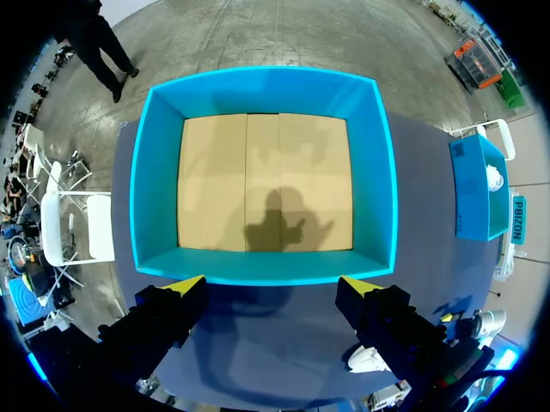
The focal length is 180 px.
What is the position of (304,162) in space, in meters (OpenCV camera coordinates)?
(0.060, -0.092, 0.340)

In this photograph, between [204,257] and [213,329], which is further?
[213,329]

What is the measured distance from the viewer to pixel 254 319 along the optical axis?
1.129 feet

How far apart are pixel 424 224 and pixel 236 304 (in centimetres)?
49.5

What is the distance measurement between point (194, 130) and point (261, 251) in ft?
0.950

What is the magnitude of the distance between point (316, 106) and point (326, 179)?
0.487ft

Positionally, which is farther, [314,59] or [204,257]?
[314,59]

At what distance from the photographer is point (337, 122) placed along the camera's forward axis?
1.111 ft

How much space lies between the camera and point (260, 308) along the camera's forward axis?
344 millimetres

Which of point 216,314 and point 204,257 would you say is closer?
point 204,257

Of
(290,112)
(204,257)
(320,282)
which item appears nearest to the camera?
(320,282)

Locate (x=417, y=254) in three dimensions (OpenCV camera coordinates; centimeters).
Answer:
(36.7, 11.3, 34.7)

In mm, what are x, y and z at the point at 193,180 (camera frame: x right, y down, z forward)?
(-160, -60, 338)

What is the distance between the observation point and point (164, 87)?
0.684ft

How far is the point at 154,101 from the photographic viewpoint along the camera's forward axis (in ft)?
0.713

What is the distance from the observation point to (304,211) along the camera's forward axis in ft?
1.118

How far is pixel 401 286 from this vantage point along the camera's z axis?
1.138 ft

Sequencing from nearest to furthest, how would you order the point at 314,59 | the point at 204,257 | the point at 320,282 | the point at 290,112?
the point at 320,282 < the point at 204,257 < the point at 290,112 < the point at 314,59

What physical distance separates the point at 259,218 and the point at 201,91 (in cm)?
26.0

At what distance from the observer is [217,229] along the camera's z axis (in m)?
0.339

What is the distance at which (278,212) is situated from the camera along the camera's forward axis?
341 millimetres

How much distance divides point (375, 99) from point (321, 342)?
20.14 inches

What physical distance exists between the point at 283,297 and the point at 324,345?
7.43 inches
